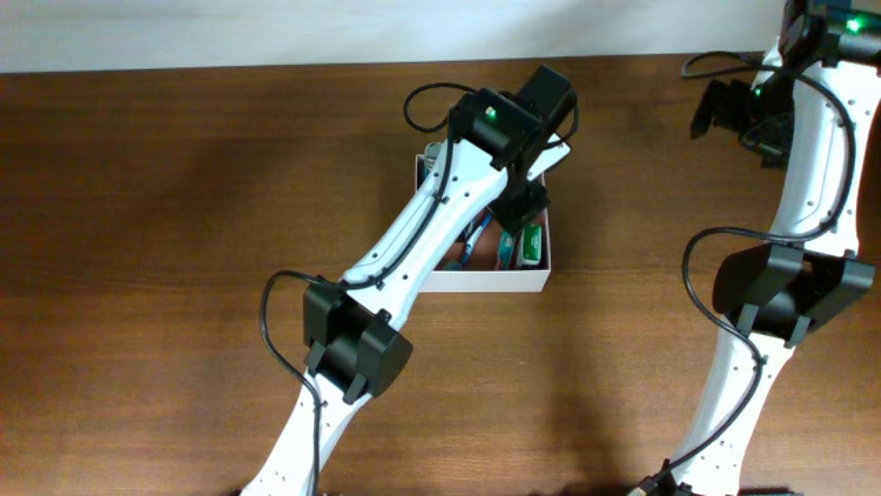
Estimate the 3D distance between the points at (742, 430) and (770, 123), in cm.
34.3
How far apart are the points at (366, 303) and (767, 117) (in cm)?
50.7
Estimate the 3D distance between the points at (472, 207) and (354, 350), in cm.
17.2
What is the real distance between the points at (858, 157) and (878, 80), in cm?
7.5
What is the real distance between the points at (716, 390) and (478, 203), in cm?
32.8
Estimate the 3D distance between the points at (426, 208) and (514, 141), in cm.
10.0
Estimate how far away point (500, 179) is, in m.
0.566
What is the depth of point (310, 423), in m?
0.621
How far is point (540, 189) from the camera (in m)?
0.743
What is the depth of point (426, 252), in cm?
54.5
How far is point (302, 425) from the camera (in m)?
0.625
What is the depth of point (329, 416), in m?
0.612
